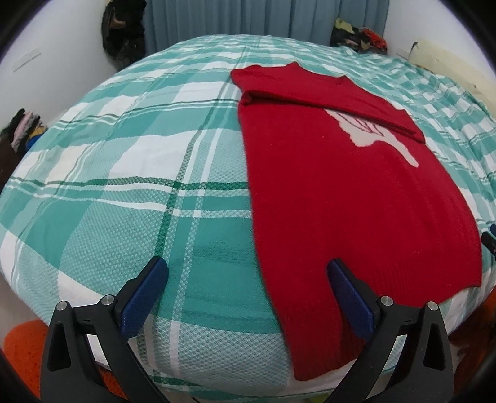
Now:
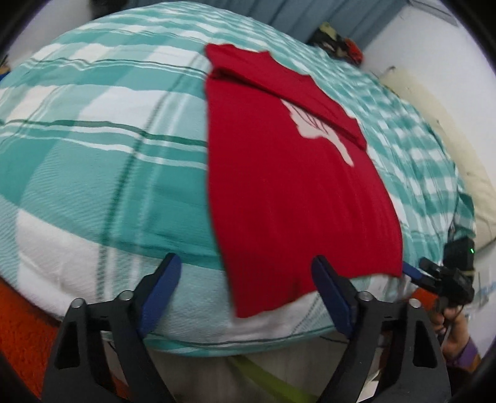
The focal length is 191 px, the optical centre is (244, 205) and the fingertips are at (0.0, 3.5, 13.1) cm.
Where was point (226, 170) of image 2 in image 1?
[273, 211]
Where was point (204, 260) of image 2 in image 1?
[257, 323]
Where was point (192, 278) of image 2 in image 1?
[244, 345]
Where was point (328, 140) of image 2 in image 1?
[385, 142]
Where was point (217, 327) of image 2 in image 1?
[275, 385]
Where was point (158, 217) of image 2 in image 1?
[201, 281]
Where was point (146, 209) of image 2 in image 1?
[187, 273]
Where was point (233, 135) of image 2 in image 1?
[277, 165]
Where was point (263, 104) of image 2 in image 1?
[306, 120]
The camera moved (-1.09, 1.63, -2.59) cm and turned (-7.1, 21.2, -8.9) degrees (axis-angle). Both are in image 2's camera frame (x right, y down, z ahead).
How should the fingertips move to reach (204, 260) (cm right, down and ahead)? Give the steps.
Match in image 1: (257, 323)
Lens distortion: large, but it has little effect on this depth
With the camera's turn undone = (257, 323) rotated by (7.1, -21.2, 8.9) degrees = (169, 293)
Disparity in x = 169 - 204 = -35 px
Pixels from centre = 169 - 244 = -75 px
Depth = (focal length · move right - pixels from centre · move ahead) / disparity = (191 · (-1.09) - (-75) · (-2.59)) / (-35) = (-208.19 - 194.25) / (-35) = -402.44 / (-35) = 11.5 cm
Right of the camera ≈ -2.5 cm
Down from the camera ≈ 3.5 cm
Offset = (right, down, depth) - fingertips = (-2.5, 3.5, 11.5) - (0.0, 3.5, 13.1) = (-2.5, 0.0, -1.6) cm
Between the fingers? maybe
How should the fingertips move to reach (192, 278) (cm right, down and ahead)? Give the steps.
Match in image 1: (244, 345)
Lens distortion: large, but it has little effect on this depth
With the camera's turn undone = (244, 345) rotated by (7.1, -21.2, 8.9) degrees = (152, 315)
Disparity in x = 152 - 192 = -40 px
Pixels from centre = 152 - 244 = -92 px
Depth = (focal length · move right - pixels from centre · move ahead) / disparity = (191 · (-1.09) - (-92) · (-2.59)) / (-40) = (-208.19 - 238.28) / (-40) = -446.47 / (-40) = 11.2 cm
Right of the camera ≈ -3.4 cm
Down from the camera ≈ 4.7 cm
Offset = (right, down, depth) - fingertips = (-3.4, 4.7, 11.2) - (0.0, 3.5, 13.1) = (-3.4, 1.2, -1.9) cm
Between the fingers? maybe
